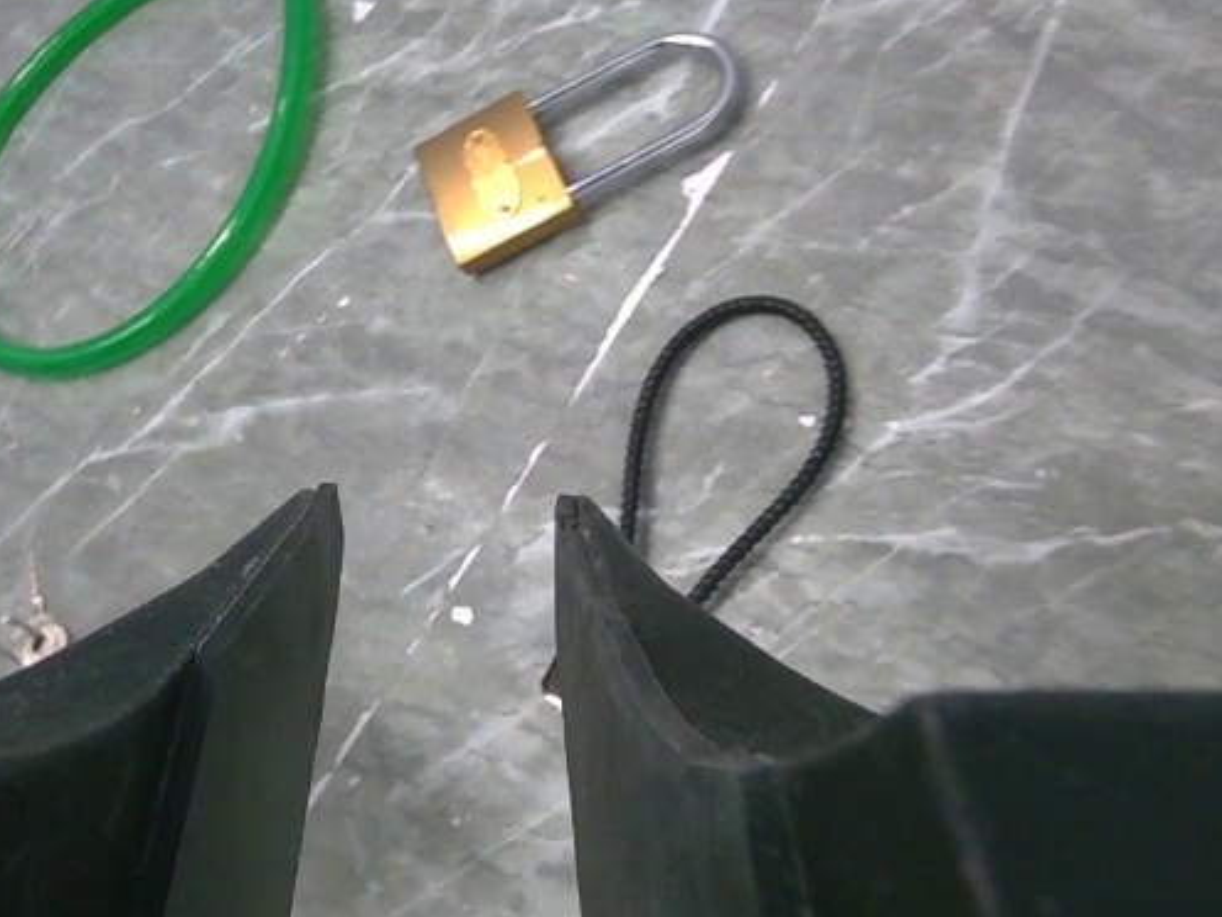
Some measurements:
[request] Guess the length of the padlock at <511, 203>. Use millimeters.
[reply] Somewhere around 114 mm.
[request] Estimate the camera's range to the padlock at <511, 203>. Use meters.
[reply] 0.368 m from the camera.
